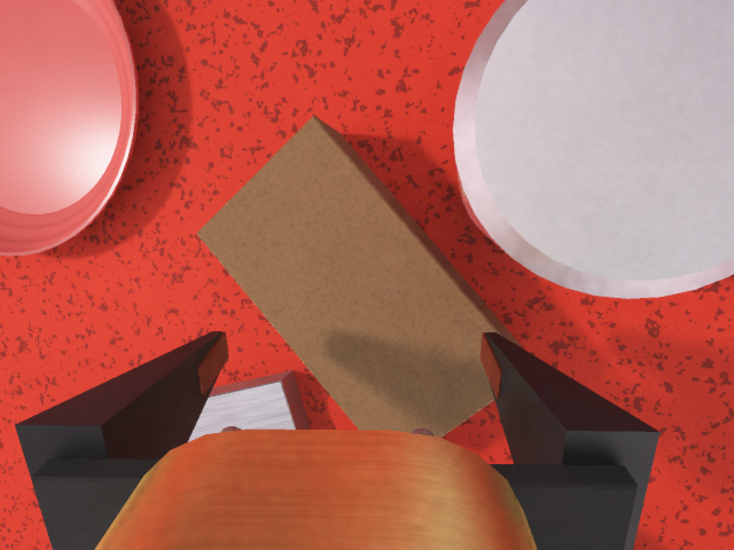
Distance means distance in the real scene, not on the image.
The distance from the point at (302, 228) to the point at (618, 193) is 12.2 cm.
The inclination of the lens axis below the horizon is 76 degrees.
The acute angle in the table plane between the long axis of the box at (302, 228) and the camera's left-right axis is 49 degrees.
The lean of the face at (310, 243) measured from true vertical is 90 degrees.
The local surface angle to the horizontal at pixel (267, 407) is 0 degrees.
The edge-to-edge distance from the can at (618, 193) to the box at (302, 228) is 1.9 cm.
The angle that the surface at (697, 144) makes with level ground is 0 degrees.
